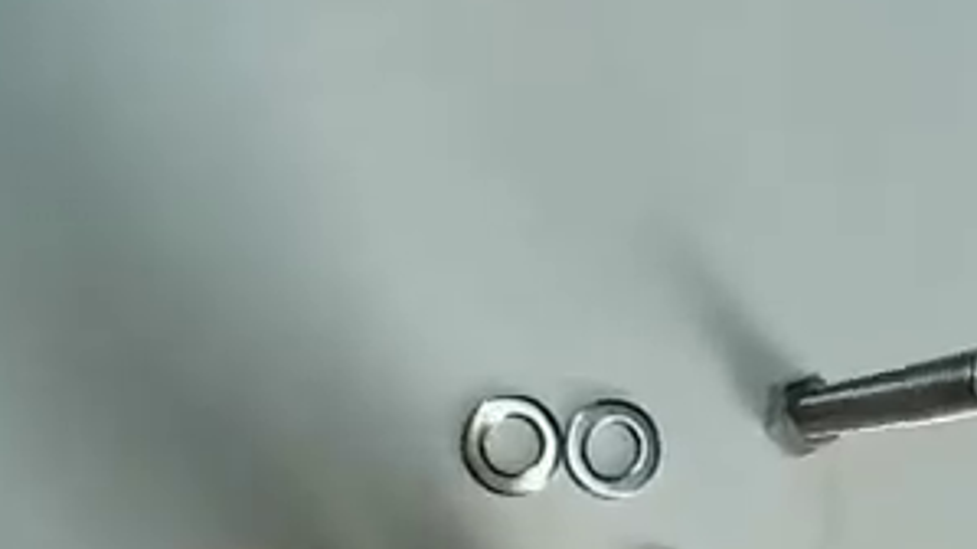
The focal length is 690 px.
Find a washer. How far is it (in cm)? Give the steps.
Location: (508, 410)
Edge pixels: (462, 446), (560, 446)
Span in pixels = 560 − 462 = 98 px
Real span ≈ 1.9 cm
Depth = focal length × real span / span in pixels = 690 × 1.9 / 98 = 13.4 cm
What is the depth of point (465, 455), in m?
0.131
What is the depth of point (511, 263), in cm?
13.9
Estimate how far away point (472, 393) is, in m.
0.134
